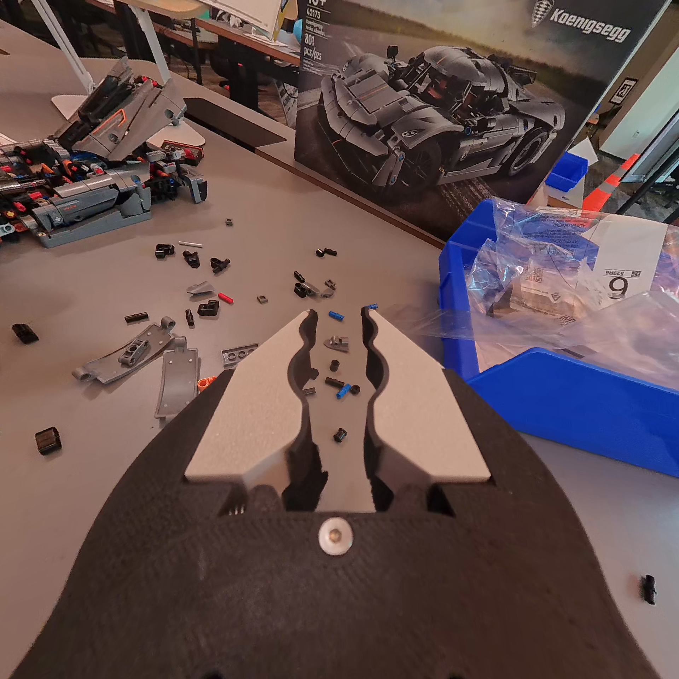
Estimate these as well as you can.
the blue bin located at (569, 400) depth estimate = 0.188 m.
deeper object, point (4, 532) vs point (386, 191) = Point (386, 191).
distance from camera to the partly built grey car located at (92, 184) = 0.274 m.
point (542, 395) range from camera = 0.191 m.
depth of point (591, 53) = 0.262 m.
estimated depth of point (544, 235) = 0.276 m.
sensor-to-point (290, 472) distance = 0.072 m.
